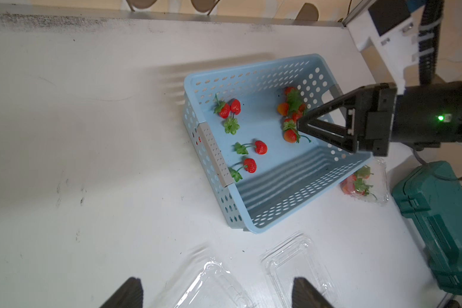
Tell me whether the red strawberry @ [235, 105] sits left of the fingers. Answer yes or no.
No.
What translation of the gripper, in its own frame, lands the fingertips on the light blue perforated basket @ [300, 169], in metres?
Go 0.162 m right, 0.080 m down and 0.290 m forward.
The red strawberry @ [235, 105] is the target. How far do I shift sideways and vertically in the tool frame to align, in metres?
The alignment correction needed for the red strawberry @ [235, 105] in the gripper's frame is 0.031 m right and 0.032 m up.
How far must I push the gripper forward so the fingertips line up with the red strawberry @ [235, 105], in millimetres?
304 mm ahead.
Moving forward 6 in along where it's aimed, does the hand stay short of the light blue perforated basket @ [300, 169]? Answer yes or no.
Yes.
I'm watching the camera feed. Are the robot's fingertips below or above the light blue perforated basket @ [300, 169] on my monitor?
The robot's fingertips appear below the light blue perforated basket @ [300, 169] in the image.
